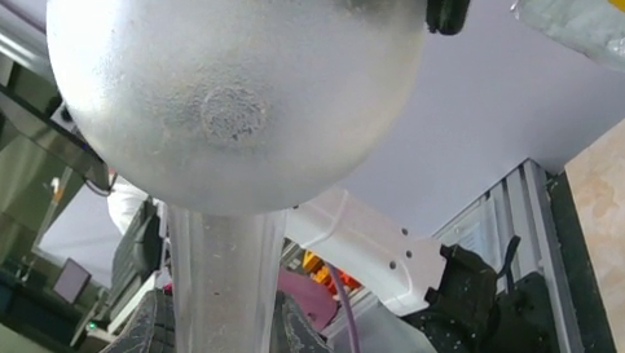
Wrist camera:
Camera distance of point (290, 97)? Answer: approximately 87 mm
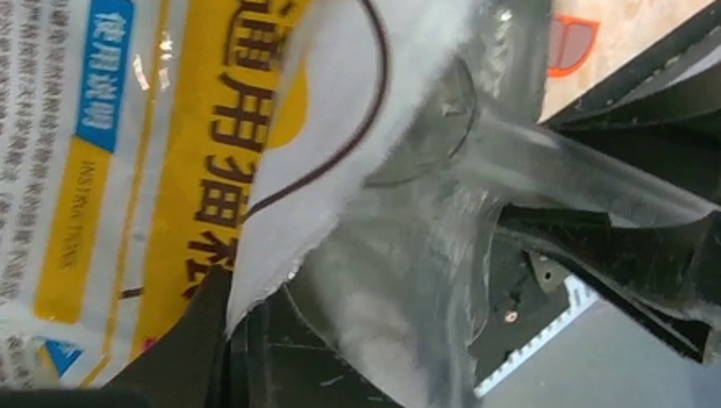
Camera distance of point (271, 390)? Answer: approximately 81 mm
